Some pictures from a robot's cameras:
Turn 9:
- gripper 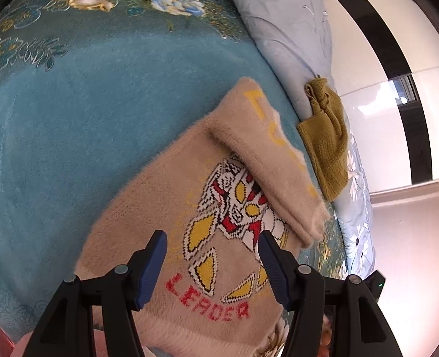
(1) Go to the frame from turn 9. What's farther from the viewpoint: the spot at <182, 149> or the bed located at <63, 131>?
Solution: the spot at <182, 149>
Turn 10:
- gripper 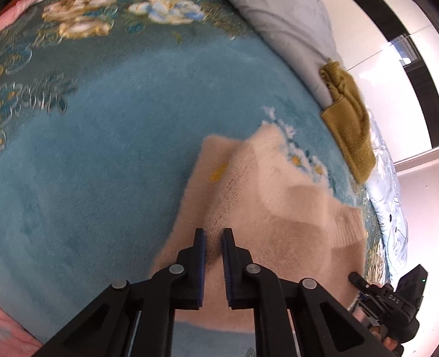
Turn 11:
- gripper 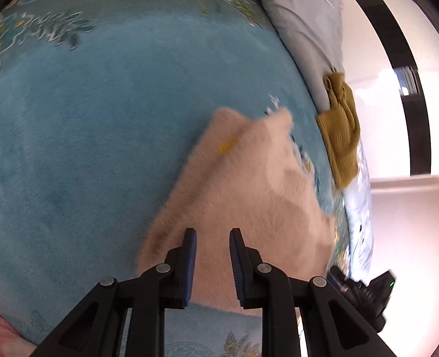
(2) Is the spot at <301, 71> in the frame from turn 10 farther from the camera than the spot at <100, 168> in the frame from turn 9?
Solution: yes
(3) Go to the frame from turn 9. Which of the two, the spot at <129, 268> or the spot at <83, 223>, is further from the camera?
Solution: the spot at <83, 223>
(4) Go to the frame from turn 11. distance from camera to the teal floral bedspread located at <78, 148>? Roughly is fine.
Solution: 112 millimetres
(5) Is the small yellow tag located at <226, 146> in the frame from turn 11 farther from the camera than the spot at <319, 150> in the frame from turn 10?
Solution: no
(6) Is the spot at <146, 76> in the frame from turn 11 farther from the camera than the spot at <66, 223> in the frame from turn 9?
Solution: yes
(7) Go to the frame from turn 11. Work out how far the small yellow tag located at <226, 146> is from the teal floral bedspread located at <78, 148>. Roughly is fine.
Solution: 143 millimetres
